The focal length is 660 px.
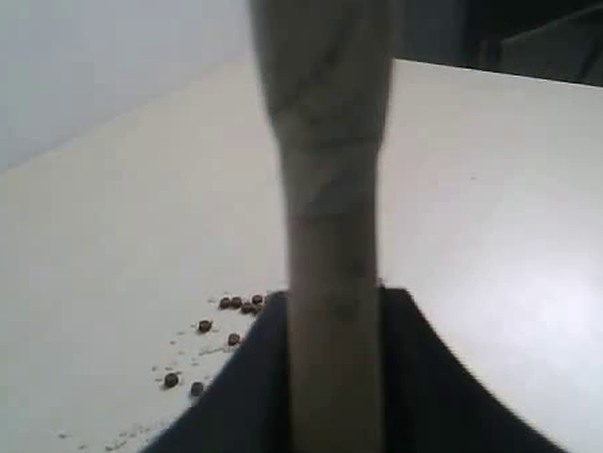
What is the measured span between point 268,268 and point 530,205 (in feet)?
0.787

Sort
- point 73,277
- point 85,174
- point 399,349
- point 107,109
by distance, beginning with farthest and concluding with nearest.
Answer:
1. point 107,109
2. point 85,174
3. point 73,277
4. point 399,349

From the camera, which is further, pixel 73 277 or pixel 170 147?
pixel 170 147

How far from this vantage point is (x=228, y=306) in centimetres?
45.8

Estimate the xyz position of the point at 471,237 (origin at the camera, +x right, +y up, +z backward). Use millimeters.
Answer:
(136, -9, -527)

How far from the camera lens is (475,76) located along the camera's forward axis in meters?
0.868

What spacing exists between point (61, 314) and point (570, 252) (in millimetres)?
370

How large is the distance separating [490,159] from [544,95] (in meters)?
0.213

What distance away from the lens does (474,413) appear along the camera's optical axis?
7.8 centimetres

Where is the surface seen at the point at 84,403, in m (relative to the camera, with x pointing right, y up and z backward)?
(-0.121, -0.097, -0.389)

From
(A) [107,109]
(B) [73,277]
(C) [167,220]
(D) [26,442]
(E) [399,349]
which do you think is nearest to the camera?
(E) [399,349]

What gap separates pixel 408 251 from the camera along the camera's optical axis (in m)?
0.512

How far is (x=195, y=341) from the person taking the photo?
16.94 inches

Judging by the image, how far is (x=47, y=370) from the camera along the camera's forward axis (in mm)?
413

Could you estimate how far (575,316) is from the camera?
44.5 centimetres

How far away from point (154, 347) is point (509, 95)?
0.564m

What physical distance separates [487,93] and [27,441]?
64.0 cm

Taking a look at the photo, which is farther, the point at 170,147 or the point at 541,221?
the point at 170,147

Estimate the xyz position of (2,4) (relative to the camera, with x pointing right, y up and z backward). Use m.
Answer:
(-0.260, 0.193, -0.576)

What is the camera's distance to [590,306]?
1.485 ft

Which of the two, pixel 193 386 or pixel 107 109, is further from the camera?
pixel 107 109

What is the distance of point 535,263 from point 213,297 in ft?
0.782

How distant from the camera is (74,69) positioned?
668 mm
